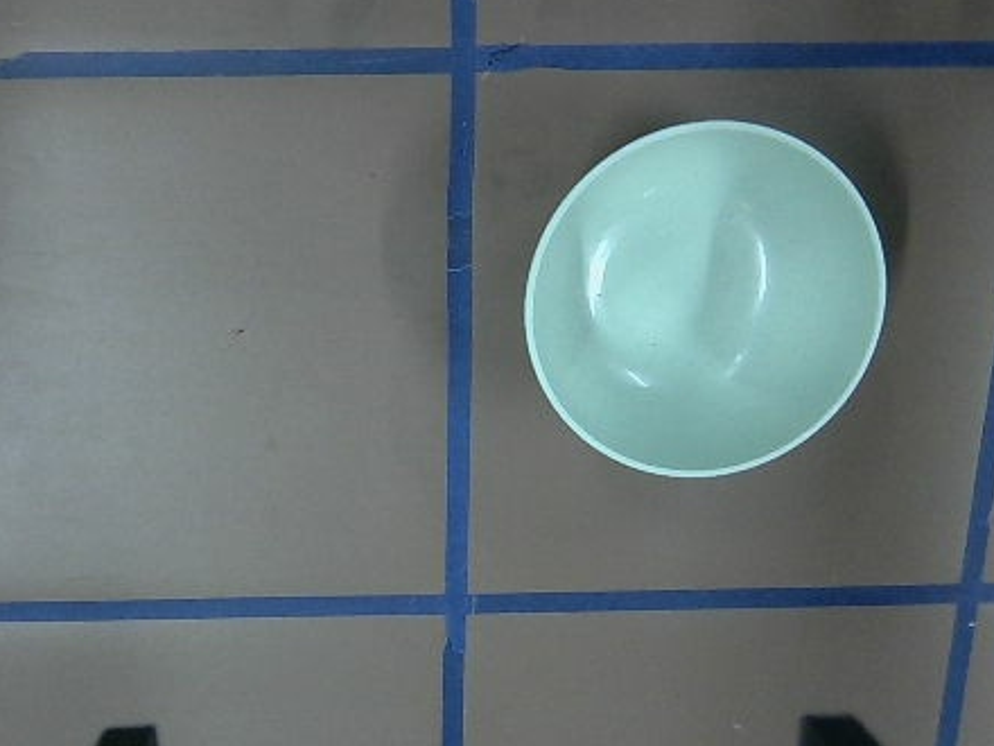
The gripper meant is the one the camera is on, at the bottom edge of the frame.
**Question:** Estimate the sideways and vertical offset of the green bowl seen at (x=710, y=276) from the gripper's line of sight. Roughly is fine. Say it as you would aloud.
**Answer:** one hundred nineteen millimetres to the right / sixty-four millimetres up

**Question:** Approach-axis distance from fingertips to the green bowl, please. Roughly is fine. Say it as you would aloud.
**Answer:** two hundred eighty-nine millimetres

